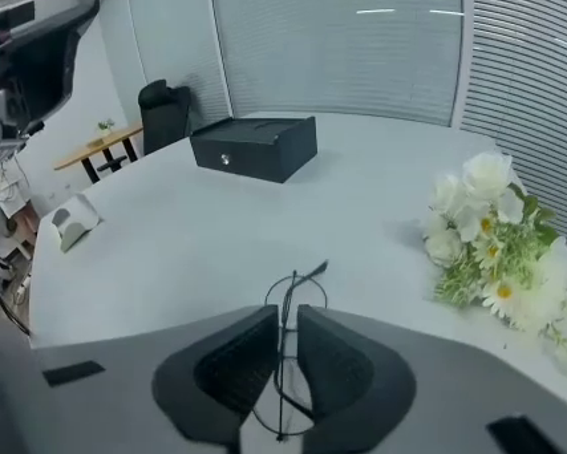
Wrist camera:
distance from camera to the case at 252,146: 36.1cm
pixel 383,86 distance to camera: 58.4cm
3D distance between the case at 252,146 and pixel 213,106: 102.7cm
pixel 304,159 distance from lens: 41.2cm
